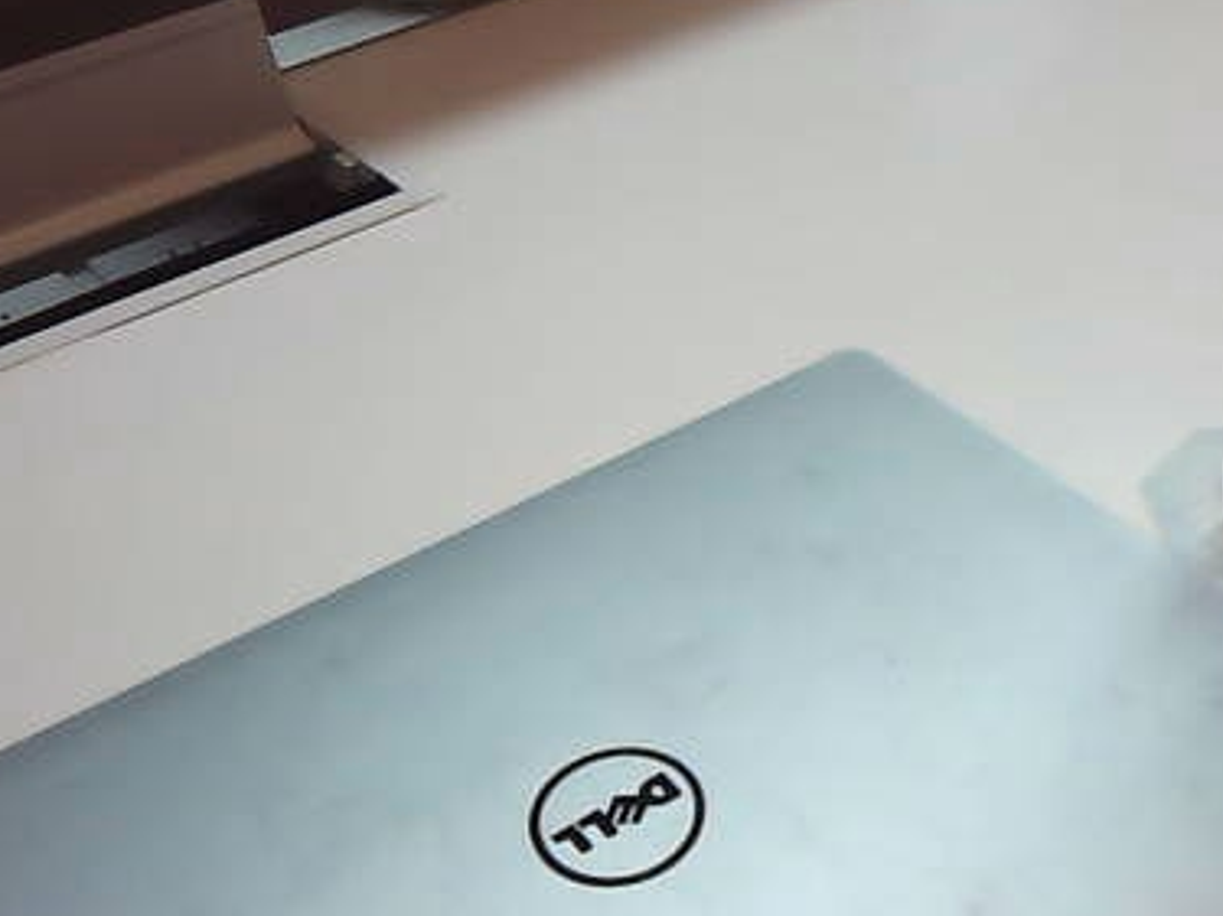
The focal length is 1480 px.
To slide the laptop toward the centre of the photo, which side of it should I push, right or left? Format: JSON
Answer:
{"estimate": "right"}
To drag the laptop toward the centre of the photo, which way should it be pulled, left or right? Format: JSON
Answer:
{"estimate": "left"}
